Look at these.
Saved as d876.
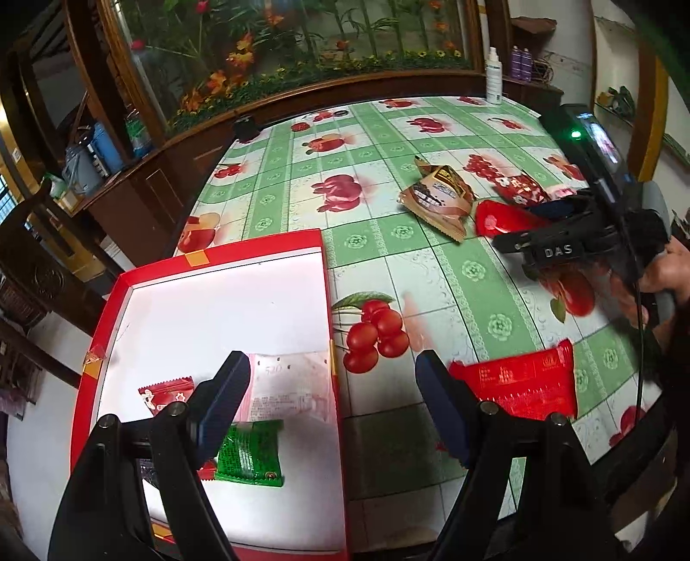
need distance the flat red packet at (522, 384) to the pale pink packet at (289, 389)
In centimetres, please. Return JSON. {"estimate_cm": 15.6}
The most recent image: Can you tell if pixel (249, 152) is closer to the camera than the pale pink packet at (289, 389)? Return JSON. {"estimate": false}
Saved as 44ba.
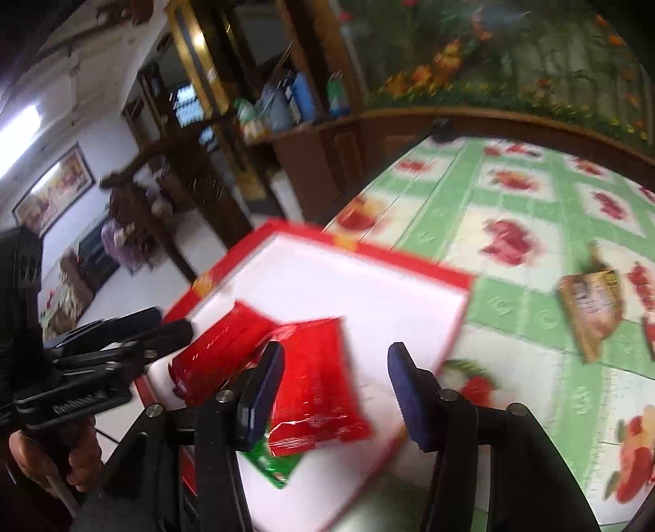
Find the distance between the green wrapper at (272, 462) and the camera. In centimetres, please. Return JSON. {"estimate_cm": 13.8}
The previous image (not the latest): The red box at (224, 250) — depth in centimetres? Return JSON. {"estimate_cm": 25.2}
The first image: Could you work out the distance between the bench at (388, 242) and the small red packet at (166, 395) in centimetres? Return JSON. {"estimate_cm": 23.5}
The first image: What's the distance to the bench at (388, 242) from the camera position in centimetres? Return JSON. {"estimate_cm": 25.4}
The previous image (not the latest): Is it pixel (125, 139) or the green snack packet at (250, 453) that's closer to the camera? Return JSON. {"estimate": "green snack packet at (250, 453)"}
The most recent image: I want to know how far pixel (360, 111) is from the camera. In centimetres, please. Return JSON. {"estimate_cm": 121.9}
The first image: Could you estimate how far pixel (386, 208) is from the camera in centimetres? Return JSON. {"estimate_cm": 28.8}
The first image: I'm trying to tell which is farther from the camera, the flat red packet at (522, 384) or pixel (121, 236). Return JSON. {"estimate": "pixel (121, 236)"}
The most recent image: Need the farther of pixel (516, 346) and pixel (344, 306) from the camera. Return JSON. {"estimate": "pixel (344, 306)"}
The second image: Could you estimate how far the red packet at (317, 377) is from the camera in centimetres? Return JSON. {"estimate_cm": 16.4}
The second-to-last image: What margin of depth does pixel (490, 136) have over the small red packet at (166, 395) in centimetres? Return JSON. {"estimate_cm": 22.3}
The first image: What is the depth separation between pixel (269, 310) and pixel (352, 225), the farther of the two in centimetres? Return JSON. {"estimate_cm": 5.8}
